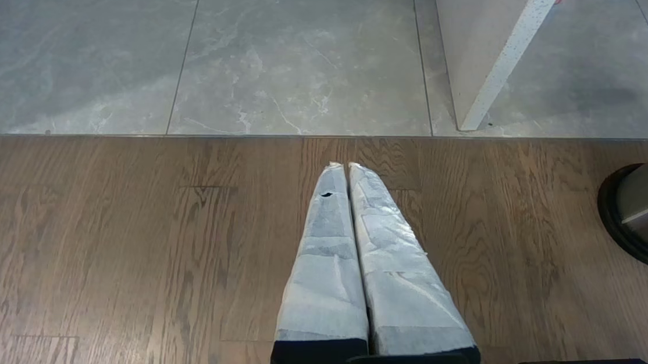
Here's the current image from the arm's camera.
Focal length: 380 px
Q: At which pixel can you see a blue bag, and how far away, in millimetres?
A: I can't find the blue bag in this picture.
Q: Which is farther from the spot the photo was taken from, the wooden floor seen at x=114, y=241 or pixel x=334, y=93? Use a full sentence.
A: Seen from the camera, of the wooden floor seen at x=114, y=241 and pixel x=334, y=93 the further one is pixel x=334, y=93.
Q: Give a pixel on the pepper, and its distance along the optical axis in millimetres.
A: No pepper in view, so I can't say.
